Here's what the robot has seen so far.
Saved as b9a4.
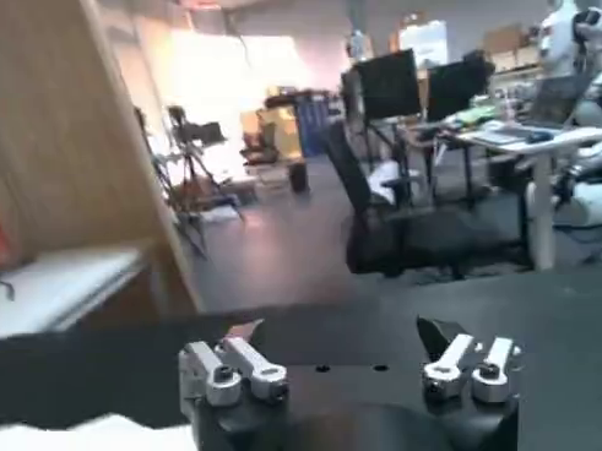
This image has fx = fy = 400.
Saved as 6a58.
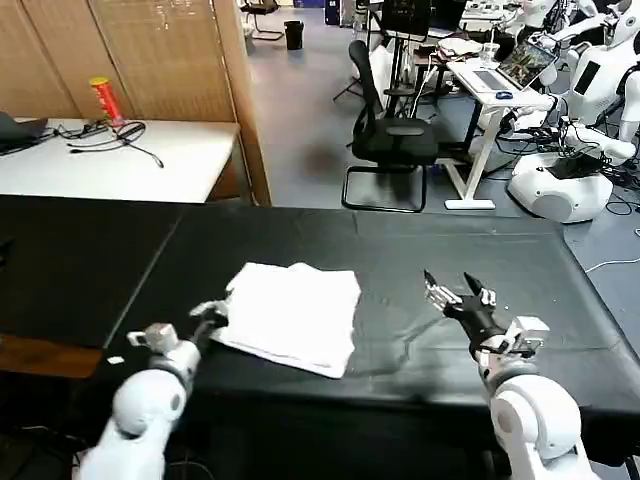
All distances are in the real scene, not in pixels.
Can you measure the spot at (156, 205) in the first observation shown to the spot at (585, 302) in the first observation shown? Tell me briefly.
Best guess: 1.39 meters.
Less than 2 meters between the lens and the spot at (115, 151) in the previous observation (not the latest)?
yes
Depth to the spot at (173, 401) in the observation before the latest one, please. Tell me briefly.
About 0.53 meters from the camera.
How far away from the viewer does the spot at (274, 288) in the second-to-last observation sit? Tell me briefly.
Roughly 2.89 meters.
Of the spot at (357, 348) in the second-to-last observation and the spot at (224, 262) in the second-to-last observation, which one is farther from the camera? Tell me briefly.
The spot at (224, 262) in the second-to-last observation, I'd say.
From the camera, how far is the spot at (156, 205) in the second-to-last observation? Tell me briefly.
1.53 meters from the camera.
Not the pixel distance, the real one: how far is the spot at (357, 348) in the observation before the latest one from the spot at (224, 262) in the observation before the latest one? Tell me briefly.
roughly 3.24 meters
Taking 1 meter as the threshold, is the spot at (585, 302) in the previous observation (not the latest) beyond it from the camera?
no
